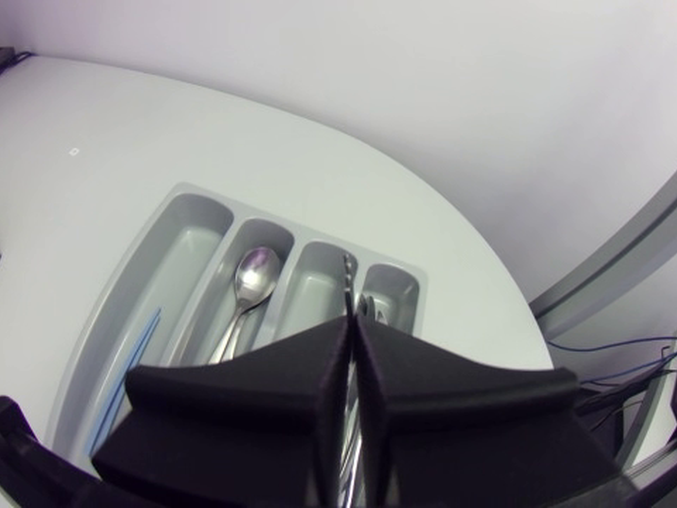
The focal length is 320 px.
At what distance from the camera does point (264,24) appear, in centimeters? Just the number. 42.1
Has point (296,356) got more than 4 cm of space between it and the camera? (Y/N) Y
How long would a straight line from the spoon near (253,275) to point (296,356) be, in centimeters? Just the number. 25.8
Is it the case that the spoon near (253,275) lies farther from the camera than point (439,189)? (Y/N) N
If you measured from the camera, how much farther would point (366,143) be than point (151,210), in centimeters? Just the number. 19.7
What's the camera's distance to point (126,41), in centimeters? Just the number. 48.3
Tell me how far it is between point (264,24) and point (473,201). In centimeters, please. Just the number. 49.6
